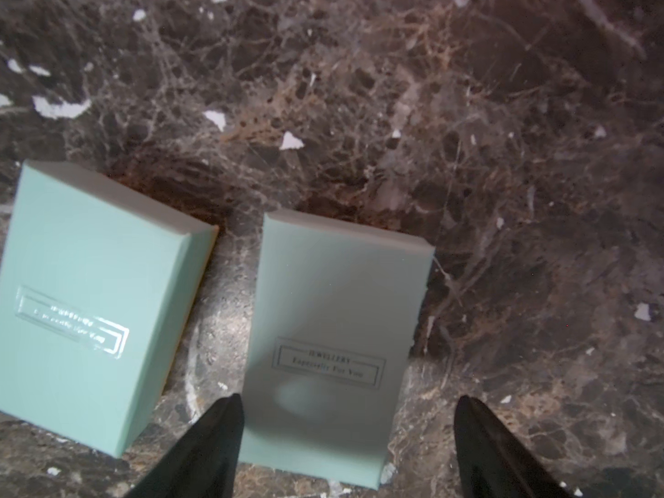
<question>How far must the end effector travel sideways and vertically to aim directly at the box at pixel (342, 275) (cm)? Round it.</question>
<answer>0 centimetres left and 4 centimetres up should do it.</answer>
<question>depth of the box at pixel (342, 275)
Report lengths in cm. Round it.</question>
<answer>The box at pixel (342, 275) sits about 9 centimetres away.</answer>
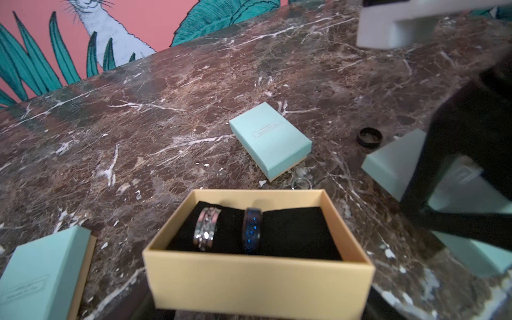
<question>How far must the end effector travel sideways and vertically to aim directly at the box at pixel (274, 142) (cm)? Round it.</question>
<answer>2 centimetres right and 2 centimetres up should do it.</answer>
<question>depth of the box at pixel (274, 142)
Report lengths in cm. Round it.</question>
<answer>The box at pixel (274, 142) sits about 18 centimetres away.</answer>
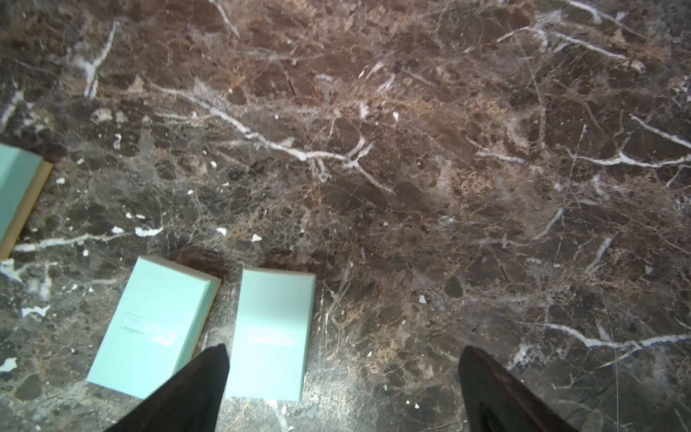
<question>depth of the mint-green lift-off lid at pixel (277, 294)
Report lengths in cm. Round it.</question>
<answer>The mint-green lift-off lid at pixel (277, 294) sits about 17 centimetres away.</answer>
